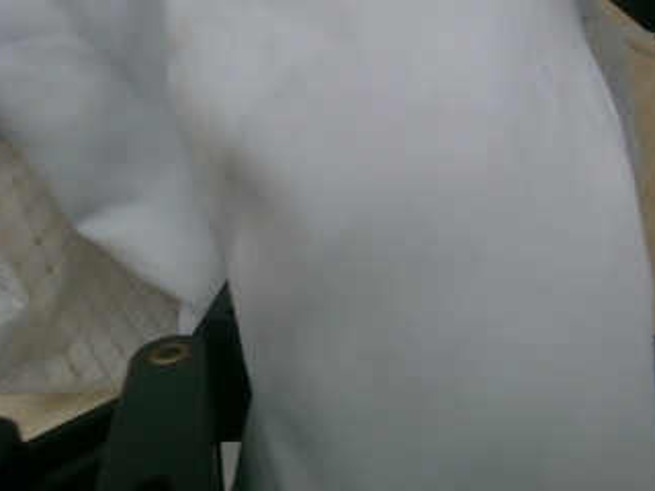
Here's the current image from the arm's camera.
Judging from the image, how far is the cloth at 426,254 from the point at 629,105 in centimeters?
In the real scene, the cloth at 426,254 and the point at 629,105 are separated by 27.8 cm, point to point.
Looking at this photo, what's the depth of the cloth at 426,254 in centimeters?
The estimated depth of the cloth at 426,254 from the camera is 5.8 cm.
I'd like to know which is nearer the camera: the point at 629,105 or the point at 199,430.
Out of the point at 629,105 and the point at 199,430, closest to the camera is the point at 199,430.
